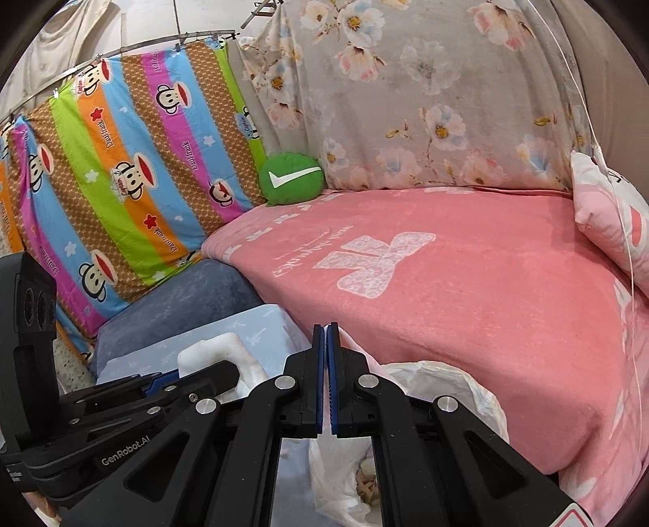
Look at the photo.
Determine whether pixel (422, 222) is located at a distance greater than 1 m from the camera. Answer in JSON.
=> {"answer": false}
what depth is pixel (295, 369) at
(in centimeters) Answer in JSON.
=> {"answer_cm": 8.7}
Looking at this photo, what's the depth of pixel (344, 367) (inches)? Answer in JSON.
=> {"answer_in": 3.5}
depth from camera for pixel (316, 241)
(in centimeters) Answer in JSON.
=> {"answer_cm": 75.6}
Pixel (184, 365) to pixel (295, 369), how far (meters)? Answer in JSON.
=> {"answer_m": 0.089}
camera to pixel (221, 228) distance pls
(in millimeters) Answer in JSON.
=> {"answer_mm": 1193}
